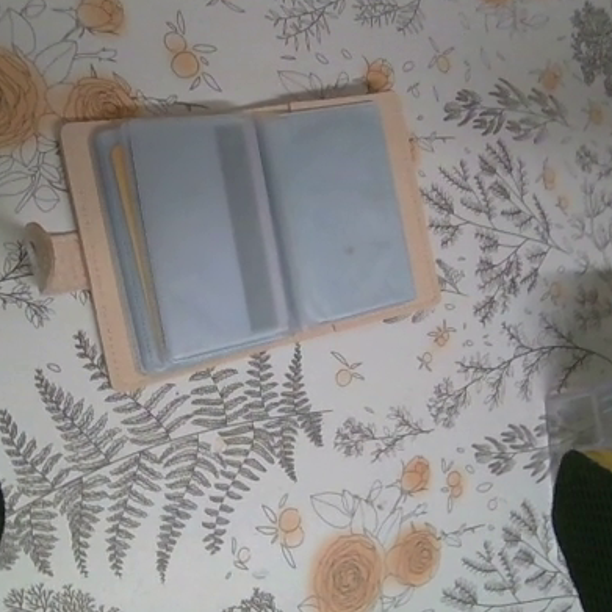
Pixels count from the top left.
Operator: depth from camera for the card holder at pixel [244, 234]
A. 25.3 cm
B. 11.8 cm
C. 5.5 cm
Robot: A.
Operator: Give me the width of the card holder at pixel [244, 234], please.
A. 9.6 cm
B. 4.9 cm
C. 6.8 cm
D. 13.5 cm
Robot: A.
